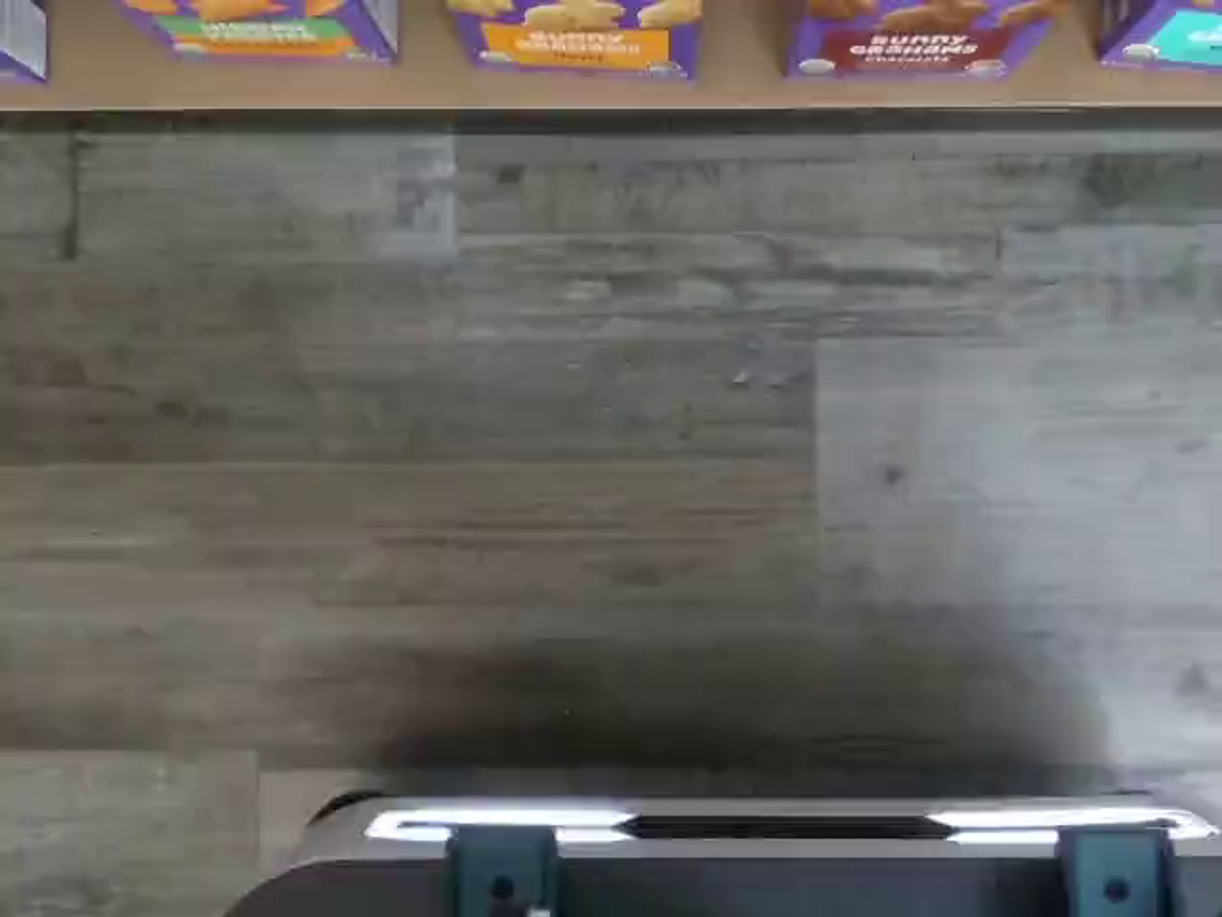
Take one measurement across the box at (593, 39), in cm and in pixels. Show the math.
Actual size ≈ 13.6 cm
Endpoints: (463, 39), (697, 39)
Size in pixels = 697 − 463 = 234 px
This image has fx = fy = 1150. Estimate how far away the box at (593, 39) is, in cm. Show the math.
Distance from the camera = focal length × actual size / size in pixels = 1150 × 13.6 / 234 = 66.8 cm
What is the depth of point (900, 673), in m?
0.792
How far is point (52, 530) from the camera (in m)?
0.807
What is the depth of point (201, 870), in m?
0.803
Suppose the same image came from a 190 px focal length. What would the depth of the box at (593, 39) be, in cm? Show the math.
Distance from the camera = focal length × actual size / size in pixels = 190 × 13.6 / 234 = 11.0 cm
